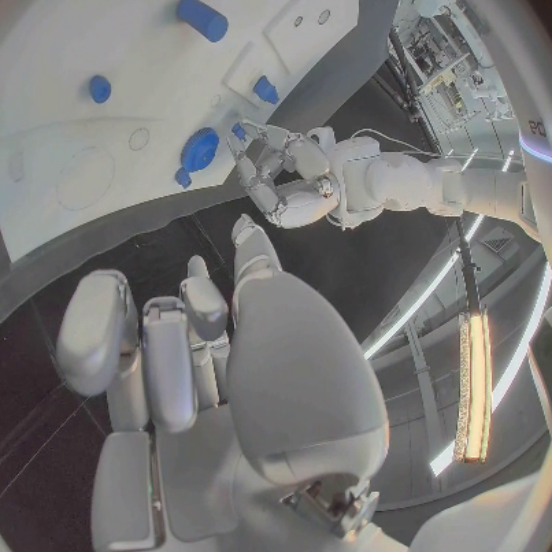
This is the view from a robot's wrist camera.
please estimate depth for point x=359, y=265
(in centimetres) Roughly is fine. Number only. 89
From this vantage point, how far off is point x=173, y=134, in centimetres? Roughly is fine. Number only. 18
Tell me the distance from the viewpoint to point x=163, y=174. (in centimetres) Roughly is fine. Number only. 21
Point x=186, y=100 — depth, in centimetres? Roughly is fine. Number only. 15
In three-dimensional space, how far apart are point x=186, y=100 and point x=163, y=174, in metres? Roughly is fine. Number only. 0.10
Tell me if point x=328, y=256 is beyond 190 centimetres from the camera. Nope
